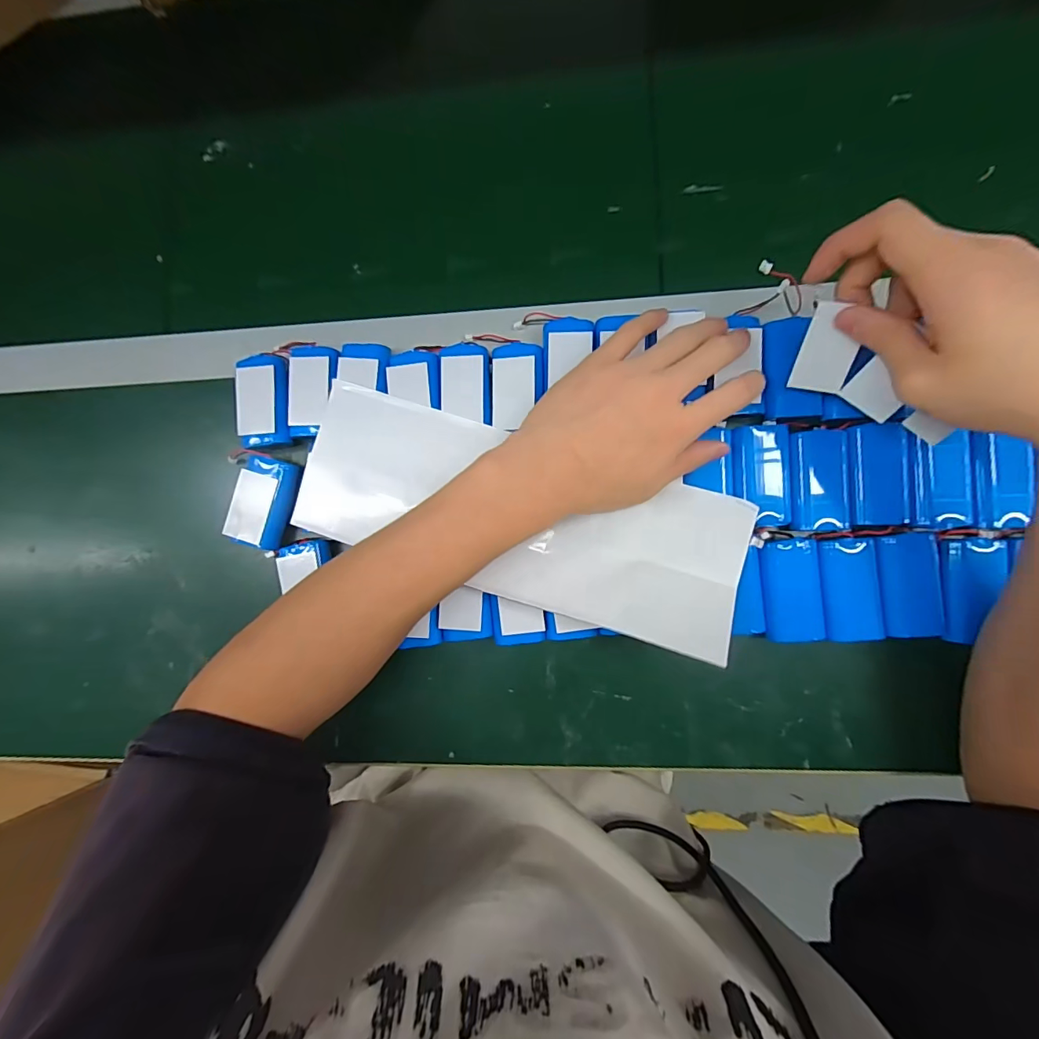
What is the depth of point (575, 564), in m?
0.286
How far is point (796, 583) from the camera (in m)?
0.304
